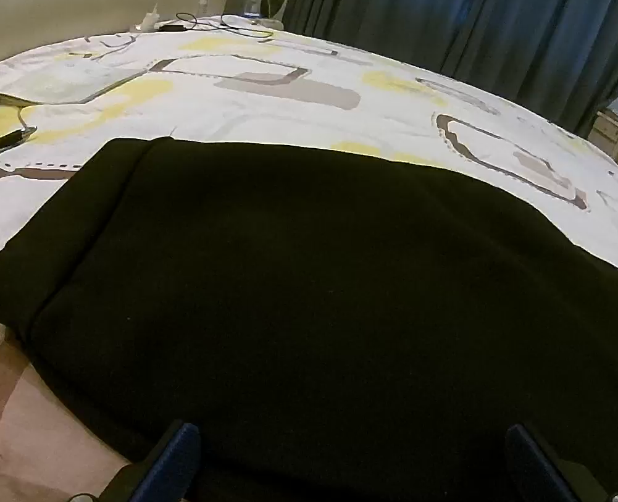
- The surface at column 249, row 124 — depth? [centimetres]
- Somewhere near 34.5 centimeters.
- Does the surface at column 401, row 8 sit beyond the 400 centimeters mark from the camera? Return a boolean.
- False
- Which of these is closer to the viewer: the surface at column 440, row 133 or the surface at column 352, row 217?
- It's the surface at column 352, row 217.
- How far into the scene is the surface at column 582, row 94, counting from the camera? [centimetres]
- It's roughly 245.0 centimeters from the lens.
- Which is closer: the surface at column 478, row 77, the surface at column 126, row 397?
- The surface at column 126, row 397 is closest.
